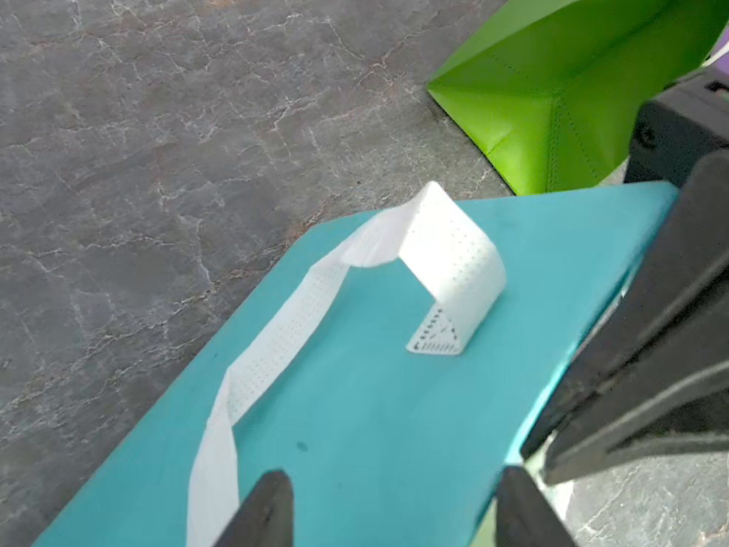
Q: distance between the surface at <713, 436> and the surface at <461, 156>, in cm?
30.9

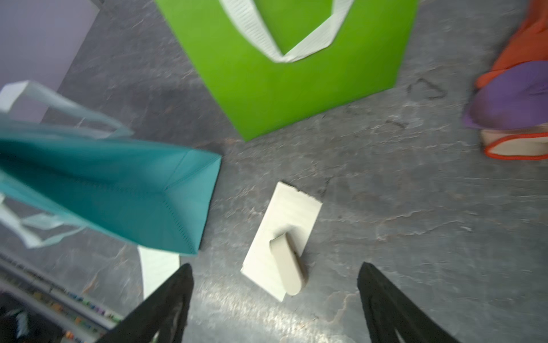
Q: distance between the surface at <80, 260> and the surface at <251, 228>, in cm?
33.7

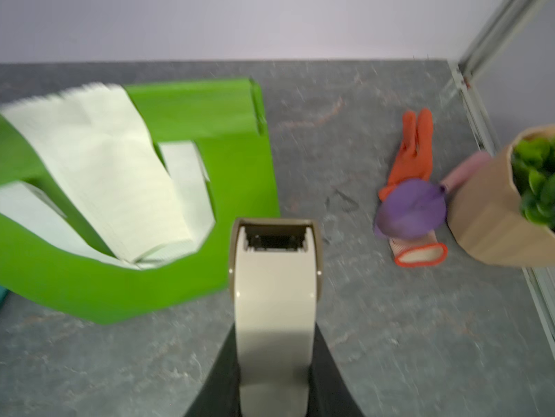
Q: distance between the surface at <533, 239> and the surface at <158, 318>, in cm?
43.1

